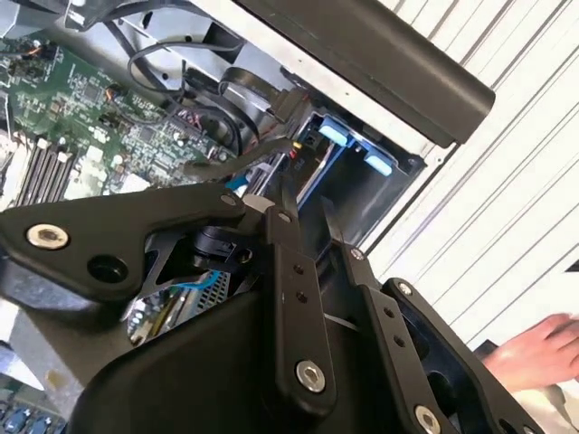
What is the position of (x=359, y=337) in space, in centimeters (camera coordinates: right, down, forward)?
(1.8, 3.1, 9.1)

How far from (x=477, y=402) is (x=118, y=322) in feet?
0.267

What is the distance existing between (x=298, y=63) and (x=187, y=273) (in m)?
0.119

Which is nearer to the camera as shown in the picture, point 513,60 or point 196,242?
point 196,242

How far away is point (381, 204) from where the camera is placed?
0.222 metres

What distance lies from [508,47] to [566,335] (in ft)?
1.357

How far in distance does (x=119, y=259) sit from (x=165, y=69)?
30.8 cm

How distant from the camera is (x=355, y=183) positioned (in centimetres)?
28.7

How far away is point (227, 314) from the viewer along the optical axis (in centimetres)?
8.0

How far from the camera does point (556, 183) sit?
34.6cm

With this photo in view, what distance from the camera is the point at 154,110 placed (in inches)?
13.24

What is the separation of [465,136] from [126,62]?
301mm

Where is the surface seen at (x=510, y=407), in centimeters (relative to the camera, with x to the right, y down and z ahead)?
(5.2, 4.5, 8.3)

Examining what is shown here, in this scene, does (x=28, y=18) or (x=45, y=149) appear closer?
(x=28, y=18)

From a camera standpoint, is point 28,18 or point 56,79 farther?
point 56,79

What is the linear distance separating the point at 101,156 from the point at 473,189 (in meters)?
0.372

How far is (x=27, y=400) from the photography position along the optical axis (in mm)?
345

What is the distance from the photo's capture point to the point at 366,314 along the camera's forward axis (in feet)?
0.302

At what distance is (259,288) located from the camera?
0.093m

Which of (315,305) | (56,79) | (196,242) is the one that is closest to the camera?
(315,305)

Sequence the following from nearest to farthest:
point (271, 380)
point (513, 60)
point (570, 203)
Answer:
point (271, 380) → point (513, 60) → point (570, 203)

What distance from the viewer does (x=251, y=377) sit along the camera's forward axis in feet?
0.223

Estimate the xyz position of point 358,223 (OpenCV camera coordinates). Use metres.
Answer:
(0.047, 0.006, 0.237)
